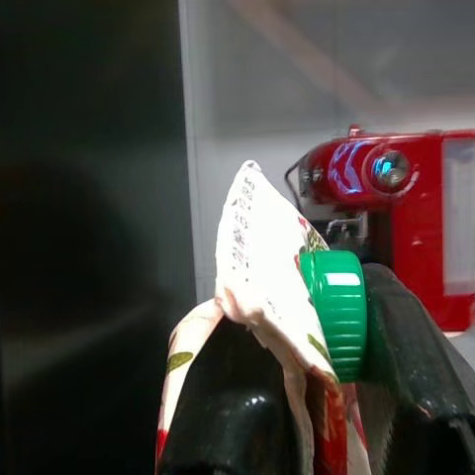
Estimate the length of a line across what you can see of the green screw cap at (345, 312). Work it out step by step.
Actual size ≈ 2.3 cm
Edges: (325, 251), (362, 362)
Size in the image = √((362 − 325)² + (362 − 251)²) = 117 px
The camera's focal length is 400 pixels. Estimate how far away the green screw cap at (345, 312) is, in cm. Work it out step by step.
Distance = focal length × actual size ÷ size in the image = 400 × 2.3 ÷ 117 = 7.9 cm
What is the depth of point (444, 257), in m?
0.528
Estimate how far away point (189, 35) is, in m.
0.720
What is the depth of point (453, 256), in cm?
52.9
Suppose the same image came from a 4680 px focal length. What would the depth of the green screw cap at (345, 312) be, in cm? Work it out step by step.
Distance = focal length × actual size ÷ size in the image = 4680 × 2.3 ÷ 117 = 92.0 cm
